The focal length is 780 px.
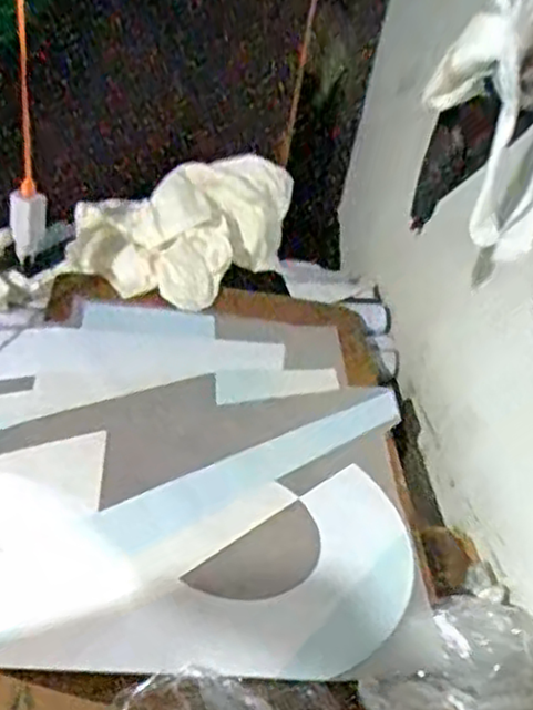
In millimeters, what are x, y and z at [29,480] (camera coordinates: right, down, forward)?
(-257, 134, 816)

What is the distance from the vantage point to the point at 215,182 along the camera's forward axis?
128.5cm

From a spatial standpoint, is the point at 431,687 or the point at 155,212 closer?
the point at 431,687

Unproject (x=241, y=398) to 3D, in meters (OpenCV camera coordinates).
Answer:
(-0.034, 0.059, 1.019)

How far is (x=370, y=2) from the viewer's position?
128.8 cm

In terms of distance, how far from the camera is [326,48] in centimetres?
125.3

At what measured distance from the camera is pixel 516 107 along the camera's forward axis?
2.071ft

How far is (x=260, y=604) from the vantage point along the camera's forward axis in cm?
74.7

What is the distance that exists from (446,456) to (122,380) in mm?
429

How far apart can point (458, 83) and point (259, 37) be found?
1.807 feet

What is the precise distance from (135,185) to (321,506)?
63.5 cm

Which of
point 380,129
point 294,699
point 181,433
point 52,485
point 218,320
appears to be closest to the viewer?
point 294,699

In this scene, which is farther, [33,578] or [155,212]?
[155,212]

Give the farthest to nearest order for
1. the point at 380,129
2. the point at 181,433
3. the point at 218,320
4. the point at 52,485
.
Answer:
1. the point at 380,129
2. the point at 218,320
3. the point at 181,433
4. the point at 52,485

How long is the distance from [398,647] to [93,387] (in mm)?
480

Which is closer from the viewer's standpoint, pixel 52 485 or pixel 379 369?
pixel 52 485

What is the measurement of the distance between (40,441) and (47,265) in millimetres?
434

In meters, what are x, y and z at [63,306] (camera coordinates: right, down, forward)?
(-0.291, -0.066, 1.131)

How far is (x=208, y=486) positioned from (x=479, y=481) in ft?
1.11

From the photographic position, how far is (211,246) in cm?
122.2

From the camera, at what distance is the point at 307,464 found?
926 mm

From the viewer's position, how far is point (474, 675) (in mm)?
738

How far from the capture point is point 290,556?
0.80 m
